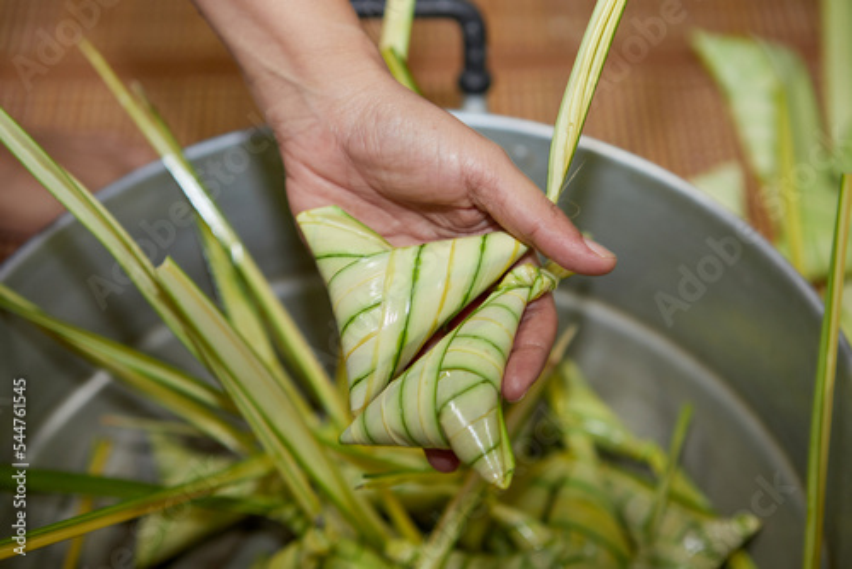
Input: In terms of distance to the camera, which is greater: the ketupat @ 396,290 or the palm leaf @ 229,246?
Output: palm leaf
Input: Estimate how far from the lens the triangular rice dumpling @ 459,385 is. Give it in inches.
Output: 16.5
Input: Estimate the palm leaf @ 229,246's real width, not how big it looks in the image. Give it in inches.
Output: 0.7
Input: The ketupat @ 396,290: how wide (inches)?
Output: 3.2
